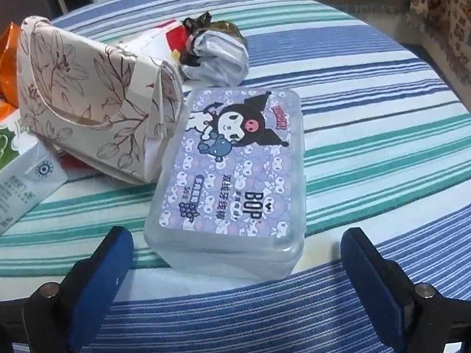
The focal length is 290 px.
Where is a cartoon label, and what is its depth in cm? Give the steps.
Pixel: (238, 170)
Edge pixels: (176, 156), (291, 165)
Apparent span = √((291 - 176)² + (165 - 156)²) = 115 px
Physical span ≈ 4.8 cm
Distance from the camera = focal length · physical span / apparent span = 290 · 4.8 / 115 = 12.1 cm
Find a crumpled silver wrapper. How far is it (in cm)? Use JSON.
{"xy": [219, 53], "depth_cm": 18.0}
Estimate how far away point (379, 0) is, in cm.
73.9
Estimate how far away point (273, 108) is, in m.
0.134
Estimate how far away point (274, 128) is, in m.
0.126
